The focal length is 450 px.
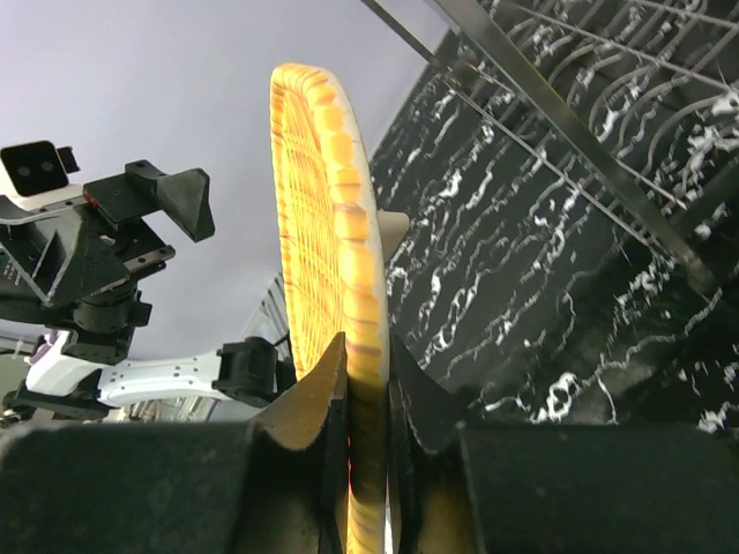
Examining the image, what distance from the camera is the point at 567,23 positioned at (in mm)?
544

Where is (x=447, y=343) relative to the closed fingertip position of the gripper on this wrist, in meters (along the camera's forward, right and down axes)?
(0.379, 0.087, 0.052)

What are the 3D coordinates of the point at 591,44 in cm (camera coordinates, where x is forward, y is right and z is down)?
(50.4, 24.5, -26.8)

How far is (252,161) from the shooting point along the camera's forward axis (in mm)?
813

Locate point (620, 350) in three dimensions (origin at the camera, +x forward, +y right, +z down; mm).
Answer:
(377, 207, 57)

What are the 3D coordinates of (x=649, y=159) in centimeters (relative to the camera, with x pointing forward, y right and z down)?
(41.0, 25.2, -11.2)

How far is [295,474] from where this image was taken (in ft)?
0.156

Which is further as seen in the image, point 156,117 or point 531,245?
point 156,117

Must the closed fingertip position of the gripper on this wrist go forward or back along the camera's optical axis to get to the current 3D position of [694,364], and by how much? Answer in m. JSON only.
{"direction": "forward", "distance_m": 0.184}

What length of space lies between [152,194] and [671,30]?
517mm

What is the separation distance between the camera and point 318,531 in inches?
2.61

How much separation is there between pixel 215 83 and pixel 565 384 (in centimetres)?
67.9

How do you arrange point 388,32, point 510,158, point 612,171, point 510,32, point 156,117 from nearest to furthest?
point 612,171
point 510,158
point 510,32
point 156,117
point 388,32

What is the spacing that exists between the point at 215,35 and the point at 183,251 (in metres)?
0.377

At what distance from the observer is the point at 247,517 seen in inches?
1.43

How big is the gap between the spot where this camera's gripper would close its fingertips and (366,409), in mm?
44

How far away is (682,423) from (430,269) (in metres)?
0.329

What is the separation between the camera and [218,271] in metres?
0.897

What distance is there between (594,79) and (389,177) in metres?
0.336

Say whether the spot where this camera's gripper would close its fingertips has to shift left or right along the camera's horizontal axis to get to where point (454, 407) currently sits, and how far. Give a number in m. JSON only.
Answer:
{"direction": "right", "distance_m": 0.017}

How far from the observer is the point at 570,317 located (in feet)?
1.380

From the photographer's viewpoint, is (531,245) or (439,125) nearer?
(531,245)

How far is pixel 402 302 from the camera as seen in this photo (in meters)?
0.616

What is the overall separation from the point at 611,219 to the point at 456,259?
187 millimetres

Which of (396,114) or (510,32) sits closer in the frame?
(510,32)

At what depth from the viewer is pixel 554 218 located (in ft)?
1.540

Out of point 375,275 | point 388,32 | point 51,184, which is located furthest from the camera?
point 388,32
